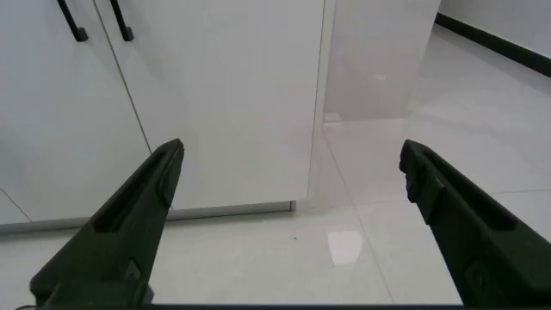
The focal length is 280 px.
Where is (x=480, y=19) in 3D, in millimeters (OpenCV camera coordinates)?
(1406, -908, 1882)

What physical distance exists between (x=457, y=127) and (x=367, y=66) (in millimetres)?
491

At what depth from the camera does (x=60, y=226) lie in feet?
2.870

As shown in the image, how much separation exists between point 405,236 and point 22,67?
3.192 feet

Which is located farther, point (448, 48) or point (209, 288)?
point (448, 48)

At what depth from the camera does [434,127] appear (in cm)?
124.7

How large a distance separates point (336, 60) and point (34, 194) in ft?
3.601

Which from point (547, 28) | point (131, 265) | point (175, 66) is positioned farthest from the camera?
point (547, 28)

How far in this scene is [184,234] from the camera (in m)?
0.855

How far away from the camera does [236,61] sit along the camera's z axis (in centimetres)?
54.3

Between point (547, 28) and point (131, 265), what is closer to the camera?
point (131, 265)

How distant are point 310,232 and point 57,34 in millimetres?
741

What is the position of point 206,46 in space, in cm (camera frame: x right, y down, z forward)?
(-12.4, -20.0, 52.1)

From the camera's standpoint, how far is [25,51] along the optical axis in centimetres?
50.4

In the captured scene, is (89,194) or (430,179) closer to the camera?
(430,179)

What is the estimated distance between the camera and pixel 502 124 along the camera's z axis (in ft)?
4.089

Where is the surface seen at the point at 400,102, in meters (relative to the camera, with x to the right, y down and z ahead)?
(0.601, -0.239, 1.320)

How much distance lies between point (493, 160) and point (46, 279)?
1358 millimetres

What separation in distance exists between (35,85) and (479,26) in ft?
7.952

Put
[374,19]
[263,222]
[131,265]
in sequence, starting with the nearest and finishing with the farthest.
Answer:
[131,265] → [263,222] → [374,19]

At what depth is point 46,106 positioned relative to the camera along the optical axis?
22.57 inches

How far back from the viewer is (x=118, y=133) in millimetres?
628

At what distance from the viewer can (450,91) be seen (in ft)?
4.854
